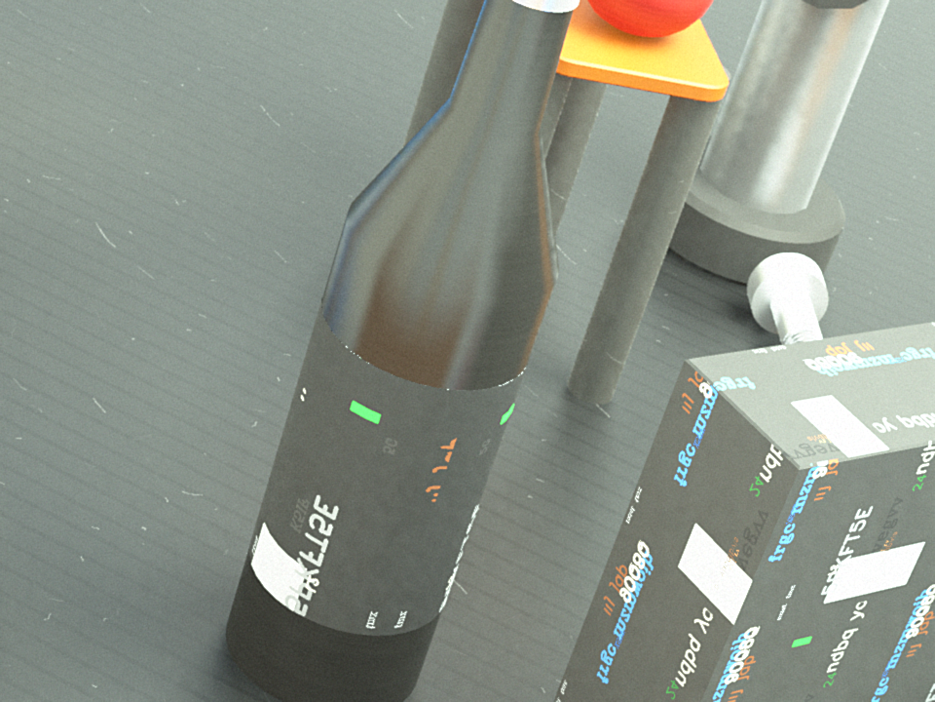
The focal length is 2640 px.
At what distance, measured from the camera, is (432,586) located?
0.96 meters

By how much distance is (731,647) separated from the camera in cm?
88.0

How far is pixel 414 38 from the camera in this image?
1480 mm

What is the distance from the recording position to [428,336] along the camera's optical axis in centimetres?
88.9

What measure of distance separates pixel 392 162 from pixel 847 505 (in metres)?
0.19

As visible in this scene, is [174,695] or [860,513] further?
[174,695]

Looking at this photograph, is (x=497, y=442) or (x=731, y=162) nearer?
(x=497, y=442)

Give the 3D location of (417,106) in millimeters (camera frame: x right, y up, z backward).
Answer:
(-24, 119, -1285)

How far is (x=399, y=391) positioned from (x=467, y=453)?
0.128ft

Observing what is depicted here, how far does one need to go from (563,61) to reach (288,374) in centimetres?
18.6

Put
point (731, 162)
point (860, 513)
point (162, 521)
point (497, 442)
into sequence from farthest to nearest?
1. point (731, 162)
2. point (162, 521)
3. point (497, 442)
4. point (860, 513)

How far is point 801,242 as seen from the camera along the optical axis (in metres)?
1.33

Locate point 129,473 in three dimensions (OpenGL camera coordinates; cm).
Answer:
(-13.7, -4.9, -106.7)

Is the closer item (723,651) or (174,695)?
(723,651)

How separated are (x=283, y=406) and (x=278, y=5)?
1.292 feet

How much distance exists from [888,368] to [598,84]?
0.41m

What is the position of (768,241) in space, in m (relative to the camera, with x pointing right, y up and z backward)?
(0.151, 0.055, -1.327)

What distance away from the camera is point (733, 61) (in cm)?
157.6

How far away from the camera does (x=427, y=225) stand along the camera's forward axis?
0.88 meters

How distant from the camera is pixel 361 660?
0.96 metres

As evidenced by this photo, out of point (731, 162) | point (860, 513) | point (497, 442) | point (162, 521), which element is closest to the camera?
point (860, 513)

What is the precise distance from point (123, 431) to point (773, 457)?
1.120 ft

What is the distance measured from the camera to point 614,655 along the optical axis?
36.37 inches
